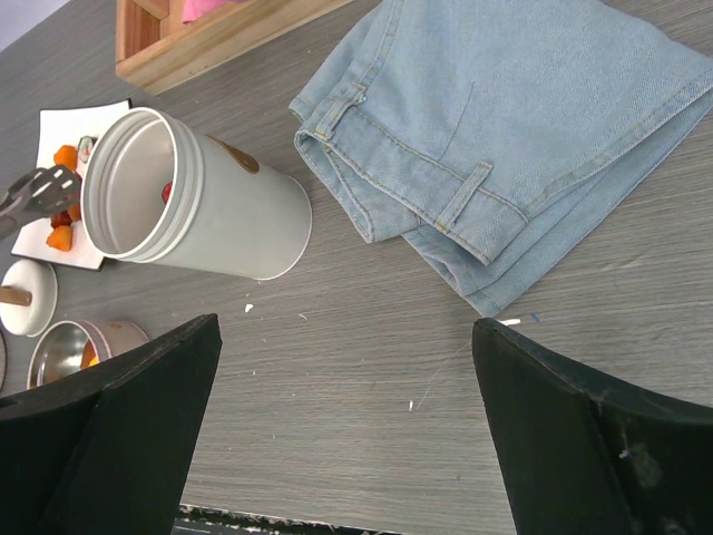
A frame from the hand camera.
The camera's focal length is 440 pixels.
The estimated depth of the denim cloth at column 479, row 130 from the camera is 321 mm.
For alignment with the denim cloth, the direction of travel is right.
